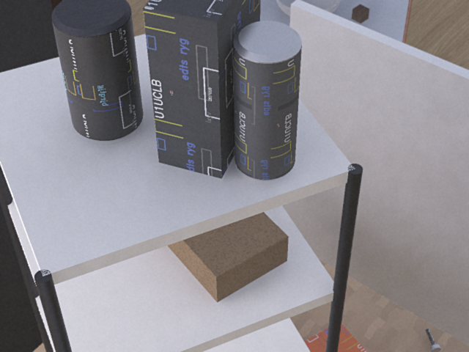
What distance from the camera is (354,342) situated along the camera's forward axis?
1.15 metres

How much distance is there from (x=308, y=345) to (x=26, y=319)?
33.76 inches

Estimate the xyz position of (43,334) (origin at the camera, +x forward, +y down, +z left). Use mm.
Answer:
(1119, 212, 257)

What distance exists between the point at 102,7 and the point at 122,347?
12.83 inches

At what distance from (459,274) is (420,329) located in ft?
1.04

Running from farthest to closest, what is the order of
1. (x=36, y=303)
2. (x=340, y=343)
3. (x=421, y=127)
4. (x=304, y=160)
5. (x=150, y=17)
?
(x=421, y=127) > (x=340, y=343) > (x=36, y=303) > (x=304, y=160) > (x=150, y=17)

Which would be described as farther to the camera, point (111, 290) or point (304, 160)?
point (111, 290)

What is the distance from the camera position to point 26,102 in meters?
0.80

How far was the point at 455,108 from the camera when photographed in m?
1.31

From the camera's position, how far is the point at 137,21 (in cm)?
324.4

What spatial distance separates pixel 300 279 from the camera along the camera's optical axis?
863 millimetres

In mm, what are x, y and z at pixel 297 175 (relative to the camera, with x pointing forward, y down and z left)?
(724, 0, -55)

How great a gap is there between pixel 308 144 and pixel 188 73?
152 millimetres

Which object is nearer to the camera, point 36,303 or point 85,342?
point 85,342

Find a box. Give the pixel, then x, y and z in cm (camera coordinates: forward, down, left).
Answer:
(195,78), at (65.2, -7.6, 3.1)

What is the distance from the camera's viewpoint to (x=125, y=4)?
27.40 inches

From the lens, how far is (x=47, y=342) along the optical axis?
113.4 cm

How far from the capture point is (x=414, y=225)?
153.2cm
